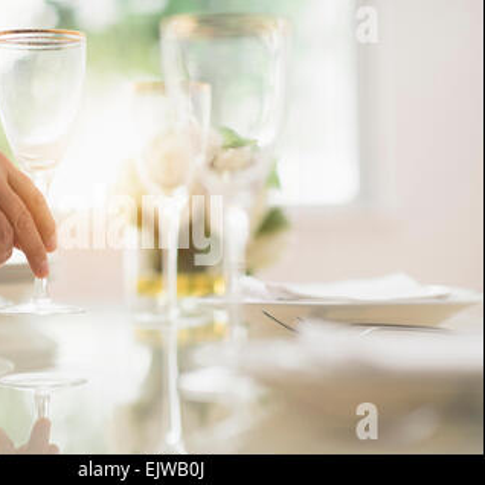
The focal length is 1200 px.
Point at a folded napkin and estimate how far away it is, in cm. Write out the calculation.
Position in the image: (345, 290)
Opposite edges: (241, 289), (449, 290)
Apparent size = sqrt((449 - 241)**2 + (290 - 289)**2) = 208 px
True size ~ 17.6 cm
Distance from the camera = focal length * true size / apparent size = 1200 * 17.6 / 208 = 101.5 cm
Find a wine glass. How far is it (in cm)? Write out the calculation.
Position in the image: (231, 136)
Opposite edges: (231, 14), (231, 389)
Apparent size = 389 - 14 = 375 px
True size ~ 25.3 cm
Distance from the camera = focal length * true size / apparent size = 1200 * 25.3 / 375 = 81.0 cm
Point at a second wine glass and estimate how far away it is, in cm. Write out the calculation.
Position in the image: (37, 115)
Opposite edges: (37, 29), (40, 313)
Apparent size = sqrt((40 - 37)**2 + (313 - 29)**2) = 284 px
True size ~ 23.7 cm
Distance from the camera = focal length * true size / apparent size = 1200 * 23.7 / 284 = 100.1 cm
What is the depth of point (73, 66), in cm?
100.6
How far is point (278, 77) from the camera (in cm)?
82.0
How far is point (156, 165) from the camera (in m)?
1.16
